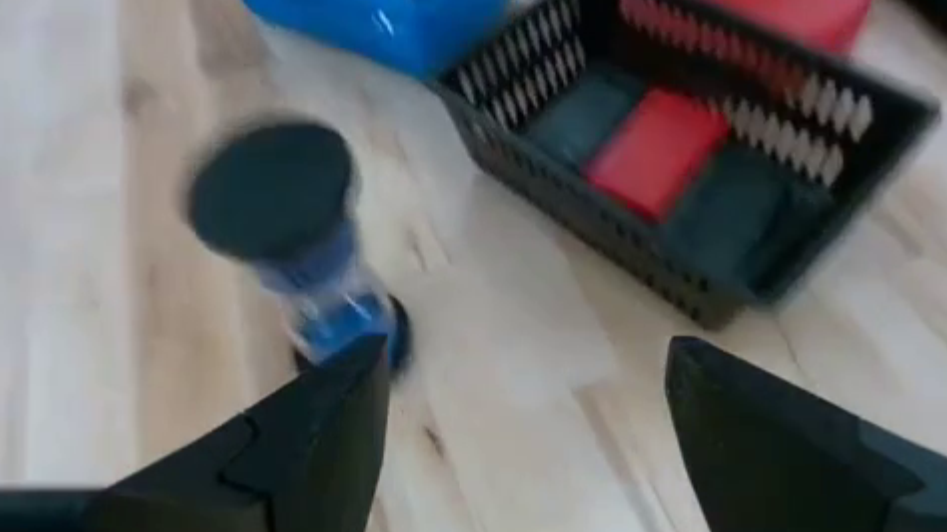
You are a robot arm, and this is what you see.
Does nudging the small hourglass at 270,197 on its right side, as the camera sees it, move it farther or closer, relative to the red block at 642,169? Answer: farther
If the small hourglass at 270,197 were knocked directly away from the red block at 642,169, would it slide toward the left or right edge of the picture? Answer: left
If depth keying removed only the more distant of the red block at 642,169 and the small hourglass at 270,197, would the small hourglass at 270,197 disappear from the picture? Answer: no
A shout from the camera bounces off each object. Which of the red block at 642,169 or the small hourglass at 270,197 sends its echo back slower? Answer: the red block
